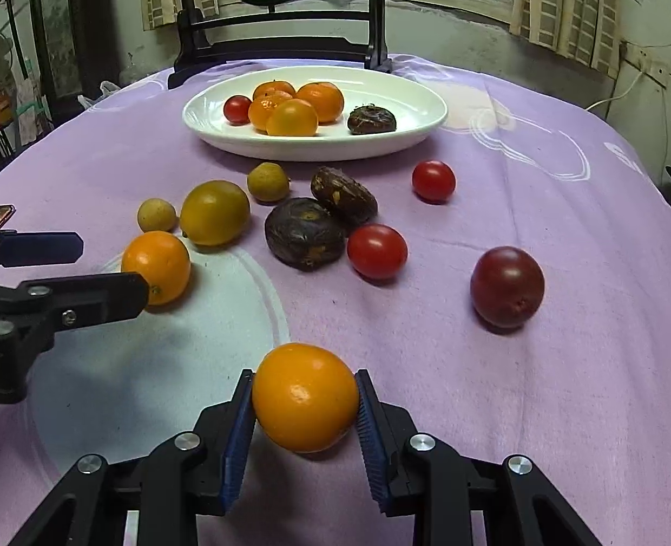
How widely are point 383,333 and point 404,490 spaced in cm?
9.2

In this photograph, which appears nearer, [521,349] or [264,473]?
[264,473]

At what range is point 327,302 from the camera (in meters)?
0.162

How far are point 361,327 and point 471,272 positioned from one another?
0.249 feet

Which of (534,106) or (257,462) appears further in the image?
(534,106)

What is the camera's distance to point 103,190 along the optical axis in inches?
9.43

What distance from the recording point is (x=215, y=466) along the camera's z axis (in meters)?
0.064

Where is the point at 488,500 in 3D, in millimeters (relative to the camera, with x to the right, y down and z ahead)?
(39, 53, 61)

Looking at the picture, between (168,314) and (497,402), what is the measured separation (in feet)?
0.537

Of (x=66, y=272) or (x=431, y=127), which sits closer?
(x=66, y=272)

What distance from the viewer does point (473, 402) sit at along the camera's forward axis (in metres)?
0.128

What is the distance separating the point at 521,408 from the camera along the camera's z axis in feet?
0.402

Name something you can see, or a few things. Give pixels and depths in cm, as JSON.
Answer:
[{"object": "purple tablecloth", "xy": [547, 387], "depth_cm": 12.8}, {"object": "round orange fruit", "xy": [305, 396], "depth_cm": 9.4}]

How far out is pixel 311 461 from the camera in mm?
110

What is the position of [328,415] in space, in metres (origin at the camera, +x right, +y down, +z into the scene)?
(-0.002, 0.043, 0.094)

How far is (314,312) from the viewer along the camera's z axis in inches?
6.22

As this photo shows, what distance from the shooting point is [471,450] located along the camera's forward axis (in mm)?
113

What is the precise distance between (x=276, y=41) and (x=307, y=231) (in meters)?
0.461
